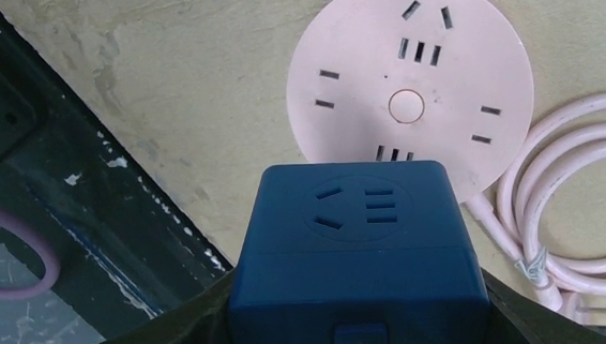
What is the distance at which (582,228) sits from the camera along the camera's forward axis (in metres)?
0.219

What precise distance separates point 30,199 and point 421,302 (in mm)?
266

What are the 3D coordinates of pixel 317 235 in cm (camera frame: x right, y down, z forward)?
(0.4, 1.5, 11.0)

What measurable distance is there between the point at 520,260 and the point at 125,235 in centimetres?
22.3

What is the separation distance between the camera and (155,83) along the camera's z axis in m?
0.242

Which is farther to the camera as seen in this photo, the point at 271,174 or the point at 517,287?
the point at 517,287

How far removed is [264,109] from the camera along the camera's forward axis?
0.234 metres

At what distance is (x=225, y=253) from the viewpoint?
280 mm

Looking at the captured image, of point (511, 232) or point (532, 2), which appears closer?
point (532, 2)

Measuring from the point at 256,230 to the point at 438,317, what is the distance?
0.153 ft

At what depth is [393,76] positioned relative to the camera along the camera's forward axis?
0.182 meters

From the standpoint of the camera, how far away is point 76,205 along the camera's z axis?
0.285 meters

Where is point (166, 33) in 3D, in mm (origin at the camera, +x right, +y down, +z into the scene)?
(-63, -65, 229)

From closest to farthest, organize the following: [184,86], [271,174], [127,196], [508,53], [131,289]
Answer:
1. [271,174]
2. [508,53]
3. [184,86]
4. [127,196]
5. [131,289]

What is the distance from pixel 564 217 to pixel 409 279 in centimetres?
16.5

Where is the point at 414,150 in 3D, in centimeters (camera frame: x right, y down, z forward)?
(4.8, -0.9, 19.3)

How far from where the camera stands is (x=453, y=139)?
187mm

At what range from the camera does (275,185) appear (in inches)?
5.07

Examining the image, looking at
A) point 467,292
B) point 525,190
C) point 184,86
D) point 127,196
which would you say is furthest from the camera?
point 127,196

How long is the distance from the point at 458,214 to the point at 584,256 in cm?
16.2

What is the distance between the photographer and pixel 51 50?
248mm

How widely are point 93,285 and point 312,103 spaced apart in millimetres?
200

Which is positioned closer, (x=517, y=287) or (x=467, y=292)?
(x=467, y=292)
